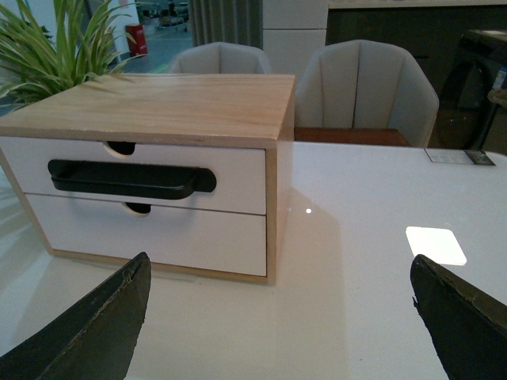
the drawer at (230, 171) z distance from camera	0.33 meters.
sideways move to the drawer at (230, 171)	Left: 0.03 meters.
